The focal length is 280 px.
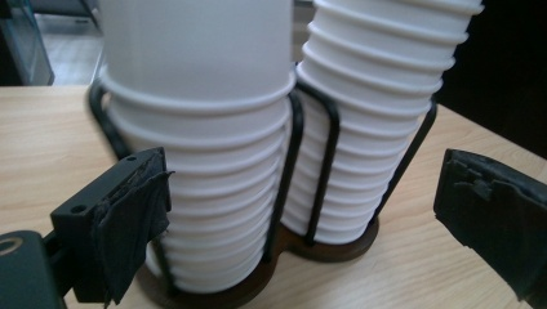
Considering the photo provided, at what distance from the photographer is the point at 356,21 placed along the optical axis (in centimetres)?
13.6

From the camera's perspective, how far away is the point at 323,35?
0.153 metres

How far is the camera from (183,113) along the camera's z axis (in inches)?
4.01

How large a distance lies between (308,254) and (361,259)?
0.149 ft

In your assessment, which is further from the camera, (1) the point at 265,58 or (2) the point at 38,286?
(1) the point at 265,58

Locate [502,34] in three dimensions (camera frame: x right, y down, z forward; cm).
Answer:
(81.9, -43.2, 99.3)

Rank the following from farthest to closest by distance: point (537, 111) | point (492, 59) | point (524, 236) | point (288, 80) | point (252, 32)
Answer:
point (492, 59) > point (537, 111) > point (288, 80) > point (252, 32) > point (524, 236)

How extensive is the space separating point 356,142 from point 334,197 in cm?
4.5

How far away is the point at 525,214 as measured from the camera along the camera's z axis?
0.067m

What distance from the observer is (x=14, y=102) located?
0.352 m

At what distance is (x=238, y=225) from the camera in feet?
0.487

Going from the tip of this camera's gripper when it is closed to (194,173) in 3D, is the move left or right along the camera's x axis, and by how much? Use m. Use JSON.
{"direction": "left", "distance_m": 0.042}

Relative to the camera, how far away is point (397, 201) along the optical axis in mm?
289

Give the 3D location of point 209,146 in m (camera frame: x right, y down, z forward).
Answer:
(-0.025, -0.003, 0.109)

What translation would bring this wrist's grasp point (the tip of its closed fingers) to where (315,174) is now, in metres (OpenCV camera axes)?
(0.018, 0.006, 0.072)

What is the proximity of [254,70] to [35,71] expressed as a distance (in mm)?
1841

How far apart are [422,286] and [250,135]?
189 mm

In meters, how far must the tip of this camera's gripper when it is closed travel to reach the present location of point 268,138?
0.025

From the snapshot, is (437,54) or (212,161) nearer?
(212,161)

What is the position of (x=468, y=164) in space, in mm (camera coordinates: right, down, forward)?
(57, 3, 81)

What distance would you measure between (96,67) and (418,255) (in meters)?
2.492

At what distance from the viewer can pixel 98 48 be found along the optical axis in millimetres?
2465

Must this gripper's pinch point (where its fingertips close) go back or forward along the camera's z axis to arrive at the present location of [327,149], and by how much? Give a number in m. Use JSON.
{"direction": "forward", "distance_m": 0.054}

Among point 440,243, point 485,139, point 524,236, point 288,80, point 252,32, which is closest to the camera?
point 524,236

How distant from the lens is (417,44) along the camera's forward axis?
0.134 metres

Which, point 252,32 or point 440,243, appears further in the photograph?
point 440,243

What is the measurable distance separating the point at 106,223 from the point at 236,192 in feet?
0.238
